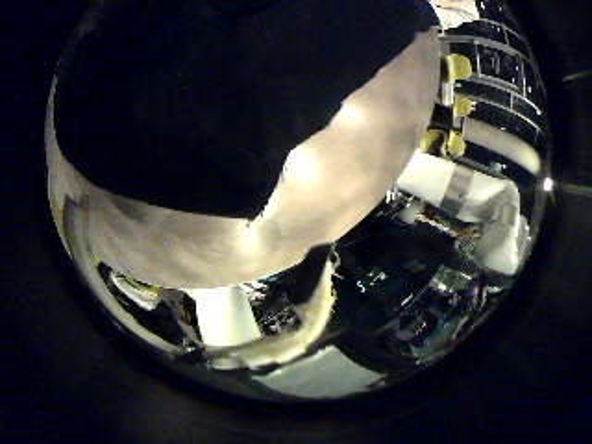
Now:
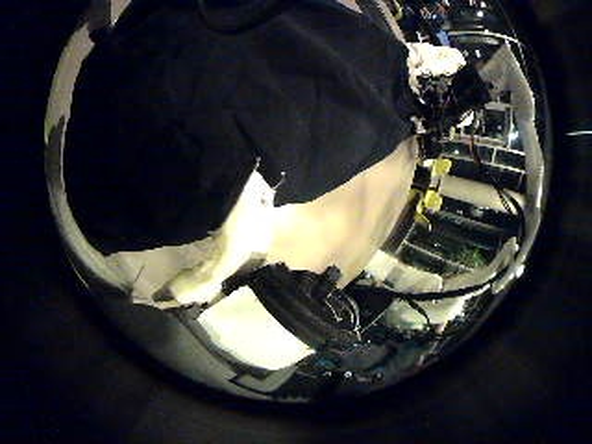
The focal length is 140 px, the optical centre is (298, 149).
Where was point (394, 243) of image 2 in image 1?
hidden
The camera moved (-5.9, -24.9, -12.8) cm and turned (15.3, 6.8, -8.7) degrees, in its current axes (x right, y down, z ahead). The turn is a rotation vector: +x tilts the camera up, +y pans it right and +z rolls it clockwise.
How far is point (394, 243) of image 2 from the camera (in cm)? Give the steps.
Same point in image 1: hidden, so can't triangulate
Estimated depth: about 257.6 cm
